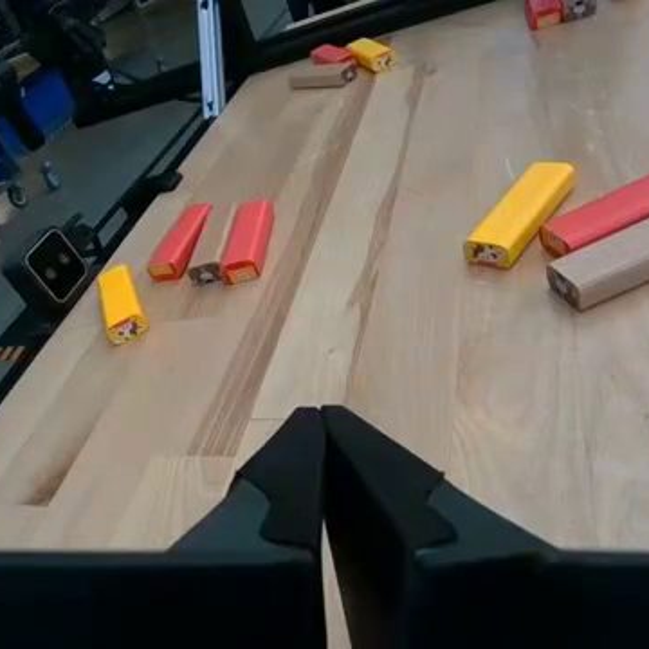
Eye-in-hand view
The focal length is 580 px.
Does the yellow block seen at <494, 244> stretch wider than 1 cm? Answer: Yes
